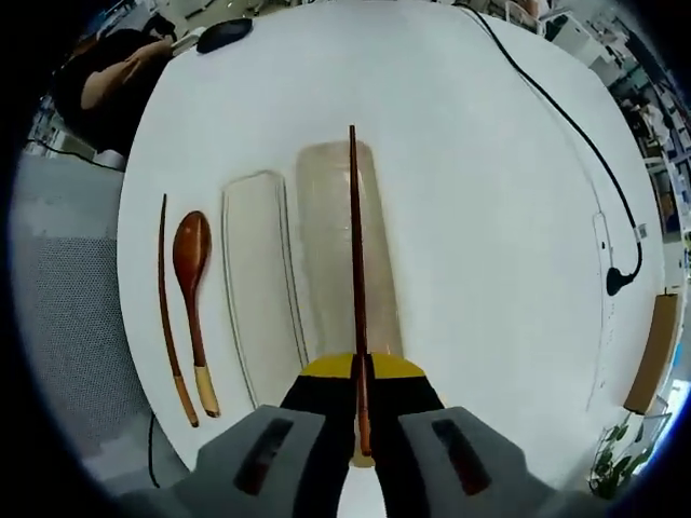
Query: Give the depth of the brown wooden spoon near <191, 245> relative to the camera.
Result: 14.6 cm
